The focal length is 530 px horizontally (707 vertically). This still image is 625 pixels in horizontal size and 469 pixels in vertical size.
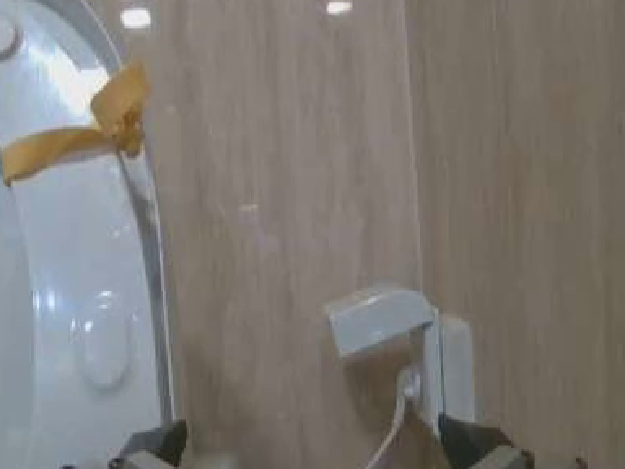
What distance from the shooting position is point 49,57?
38.6 centimetres

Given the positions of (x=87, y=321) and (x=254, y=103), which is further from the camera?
(x=254, y=103)

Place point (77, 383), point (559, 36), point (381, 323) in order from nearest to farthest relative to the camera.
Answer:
point (77, 383) → point (559, 36) → point (381, 323)

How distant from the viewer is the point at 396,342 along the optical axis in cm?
65.5

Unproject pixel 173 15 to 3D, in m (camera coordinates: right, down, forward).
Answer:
(-0.185, -0.217, 0.699)

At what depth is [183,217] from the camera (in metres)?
0.671

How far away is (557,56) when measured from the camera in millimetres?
424

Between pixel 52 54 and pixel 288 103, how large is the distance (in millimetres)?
348

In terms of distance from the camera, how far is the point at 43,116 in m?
0.371

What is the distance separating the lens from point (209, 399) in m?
0.652

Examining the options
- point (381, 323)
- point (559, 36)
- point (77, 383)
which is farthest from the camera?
point (381, 323)

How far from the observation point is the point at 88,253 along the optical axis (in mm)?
343

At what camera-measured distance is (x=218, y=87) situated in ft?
2.268

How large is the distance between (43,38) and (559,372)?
45.1cm

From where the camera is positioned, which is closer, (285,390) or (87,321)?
(87,321)

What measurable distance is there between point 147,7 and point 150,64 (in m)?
0.059

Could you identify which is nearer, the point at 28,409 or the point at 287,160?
the point at 28,409

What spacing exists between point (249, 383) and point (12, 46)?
39.4 centimetres

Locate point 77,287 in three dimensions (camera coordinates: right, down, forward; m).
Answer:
(-0.154, 0.026, 0.336)

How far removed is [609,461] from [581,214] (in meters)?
0.135

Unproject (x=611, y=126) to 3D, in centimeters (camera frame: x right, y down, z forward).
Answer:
(20.6, -5.6, 36.9)

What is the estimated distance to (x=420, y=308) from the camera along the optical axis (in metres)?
0.579

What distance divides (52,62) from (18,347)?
0.166m
